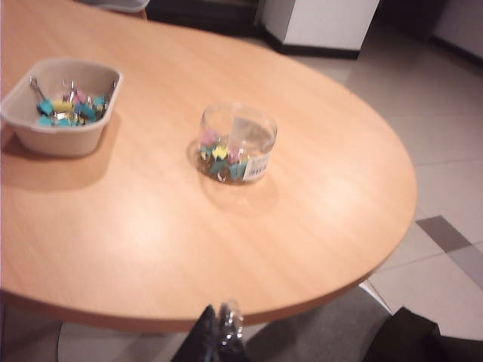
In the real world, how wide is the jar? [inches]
3.6 inches
